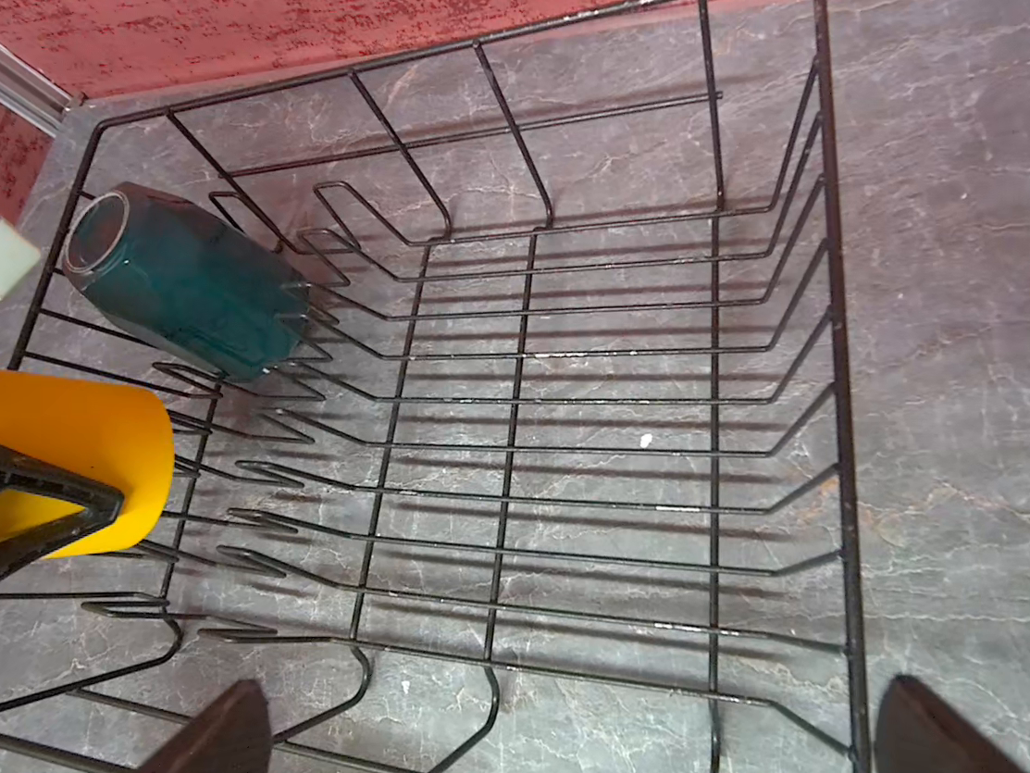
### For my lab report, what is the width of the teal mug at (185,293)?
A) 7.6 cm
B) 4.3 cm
A)

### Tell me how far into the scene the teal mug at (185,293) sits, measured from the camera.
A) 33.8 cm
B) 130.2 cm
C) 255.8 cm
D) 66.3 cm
A)

